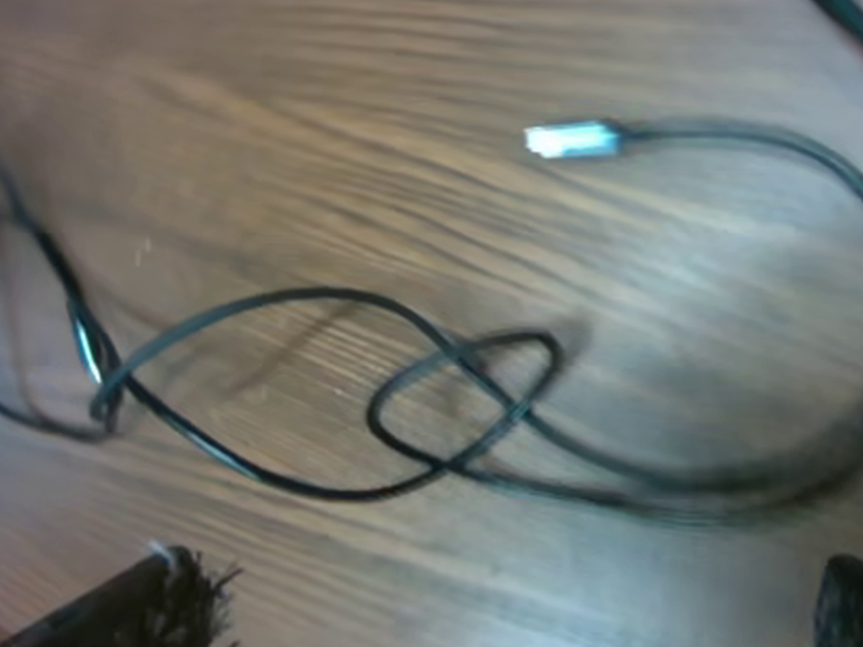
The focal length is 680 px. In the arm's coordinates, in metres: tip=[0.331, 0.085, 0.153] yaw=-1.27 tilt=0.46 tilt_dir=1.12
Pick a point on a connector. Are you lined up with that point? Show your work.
Connector: pixel (581, 140)
Where the gripper would land: (675, 384)
Offset right in the image ≈ -0.037 m
Offset up in the image ≈ 0.088 m
Image right, in the arm's axes = (cos(yaw), sin(yaw)) = (cos(-1.27), sin(-1.27)) = (0.296, -0.955)
Image up, in the arm's axes = (-sin(yaw), cos(yaw)) = (0.955, 0.296)
Move = offset right × image right + offset up × image up = -0.037 × (0.296, -0.955) + 0.088 × (0.955, 0.296) = (0.073, 0.061) m
Target = tip + move = (0.331, 0.085) + (0.073, 0.061) = (0.404, 0.146) m
Distance to move = √(0.073² + 0.061²) = 0.095 m
Lined up (within 0.02 m)? 0.095 ≥ 0.02, so no
